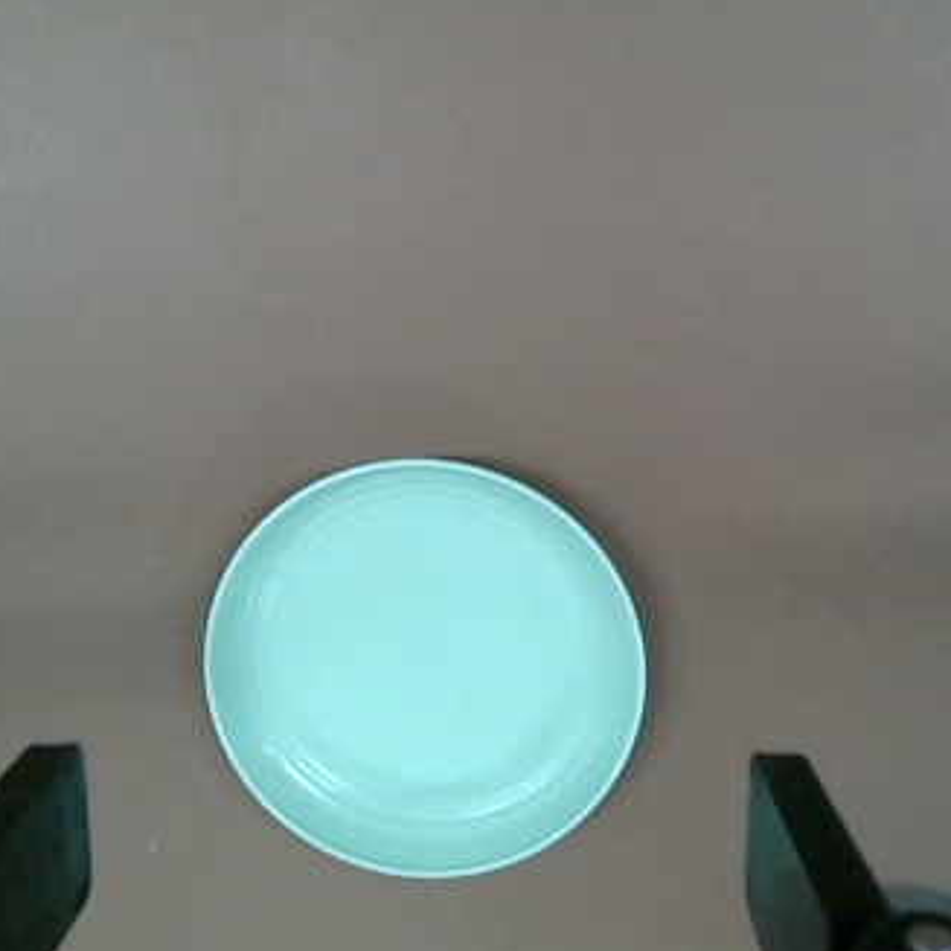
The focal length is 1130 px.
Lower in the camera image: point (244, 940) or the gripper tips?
Point (244, 940).

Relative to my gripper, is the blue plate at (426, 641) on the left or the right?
Left.

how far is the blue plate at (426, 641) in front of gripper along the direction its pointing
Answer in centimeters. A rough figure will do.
About 35cm.

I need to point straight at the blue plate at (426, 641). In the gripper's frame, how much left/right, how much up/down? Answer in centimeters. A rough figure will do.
2cm left, 11cm down.

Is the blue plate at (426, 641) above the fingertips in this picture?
Yes.

